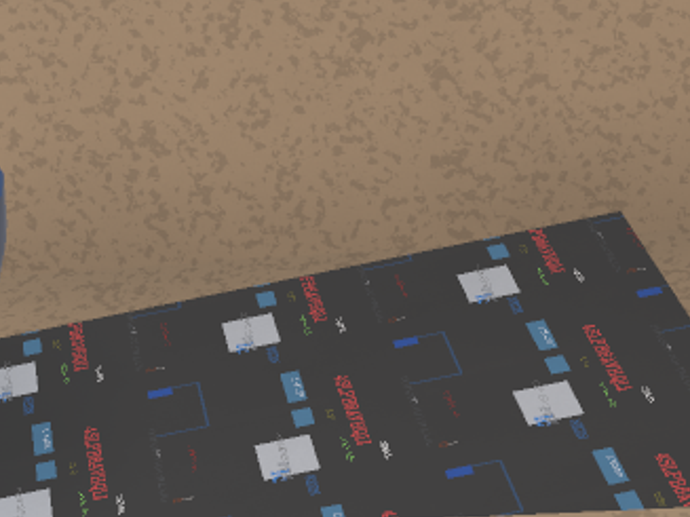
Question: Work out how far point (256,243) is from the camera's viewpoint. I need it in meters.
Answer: Approx. 0.566 m

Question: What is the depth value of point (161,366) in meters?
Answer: Approx. 0.482 m

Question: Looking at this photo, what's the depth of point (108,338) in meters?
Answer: Approx. 0.495 m

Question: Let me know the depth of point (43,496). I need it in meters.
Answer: Approx. 0.443 m

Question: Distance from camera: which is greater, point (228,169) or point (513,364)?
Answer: Point (228,169)

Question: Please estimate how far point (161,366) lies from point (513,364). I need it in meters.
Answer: Approx. 0.074 m

